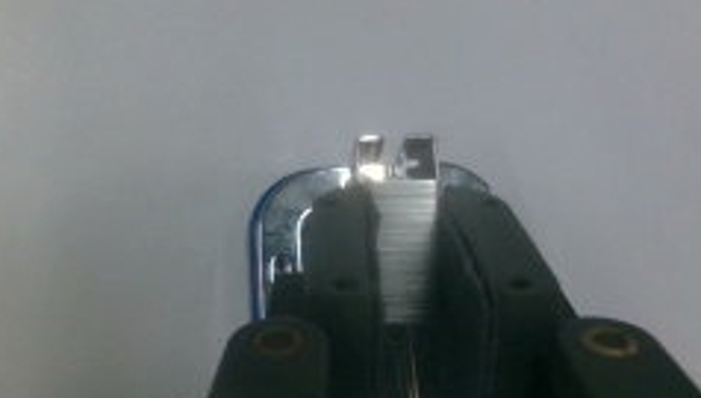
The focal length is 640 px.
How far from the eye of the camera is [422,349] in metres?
0.092

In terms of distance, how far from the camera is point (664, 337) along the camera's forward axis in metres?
0.145

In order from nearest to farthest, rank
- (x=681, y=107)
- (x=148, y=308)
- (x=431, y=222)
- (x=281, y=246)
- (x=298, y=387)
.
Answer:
(x=298, y=387), (x=431, y=222), (x=281, y=246), (x=148, y=308), (x=681, y=107)

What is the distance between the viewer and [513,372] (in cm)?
7.3

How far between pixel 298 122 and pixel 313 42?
0.023m

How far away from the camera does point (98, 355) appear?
0.138 m

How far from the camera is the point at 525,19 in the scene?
170 millimetres

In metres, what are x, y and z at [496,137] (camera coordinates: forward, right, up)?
(0.159, 0.036, 0.015)

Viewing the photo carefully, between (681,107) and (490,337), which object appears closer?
(490,337)

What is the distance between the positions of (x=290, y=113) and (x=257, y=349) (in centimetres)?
9.7

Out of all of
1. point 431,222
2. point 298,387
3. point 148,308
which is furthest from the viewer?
point 148,308

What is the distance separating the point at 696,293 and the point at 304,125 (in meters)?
0.100

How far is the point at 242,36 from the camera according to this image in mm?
164

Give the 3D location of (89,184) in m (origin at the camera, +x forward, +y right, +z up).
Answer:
(0.150, -0.061, 0.003)

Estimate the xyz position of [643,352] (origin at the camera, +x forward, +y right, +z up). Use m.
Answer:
(0.066, 0.030, -0.016)

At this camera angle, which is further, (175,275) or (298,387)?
(175,275)

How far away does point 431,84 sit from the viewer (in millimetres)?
162

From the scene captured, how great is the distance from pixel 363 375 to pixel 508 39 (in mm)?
119

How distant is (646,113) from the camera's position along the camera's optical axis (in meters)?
0.163

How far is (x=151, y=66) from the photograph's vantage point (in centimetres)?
16.0

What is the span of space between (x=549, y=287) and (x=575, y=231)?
3.32 inches

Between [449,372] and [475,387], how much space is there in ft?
0.037

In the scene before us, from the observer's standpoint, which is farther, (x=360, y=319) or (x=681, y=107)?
(x=681, y=107)
